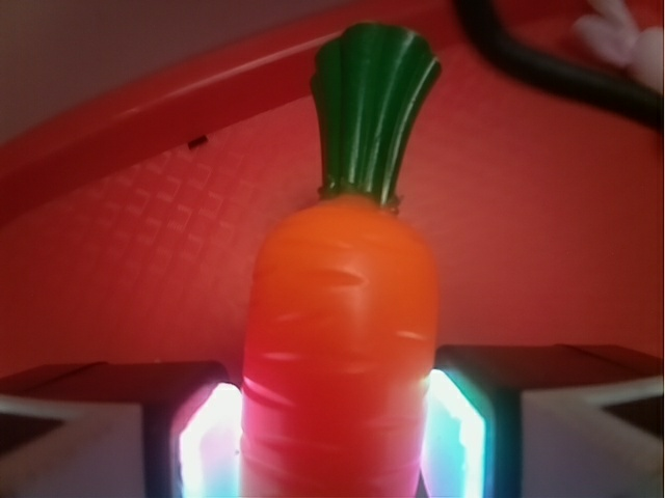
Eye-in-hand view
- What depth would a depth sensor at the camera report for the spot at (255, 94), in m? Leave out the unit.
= 0.116
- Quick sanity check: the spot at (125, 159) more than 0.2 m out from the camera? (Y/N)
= N
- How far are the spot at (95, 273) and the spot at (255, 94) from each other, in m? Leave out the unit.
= 0.082
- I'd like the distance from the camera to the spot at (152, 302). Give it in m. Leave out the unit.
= 0.113
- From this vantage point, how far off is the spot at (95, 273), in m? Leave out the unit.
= 0.114
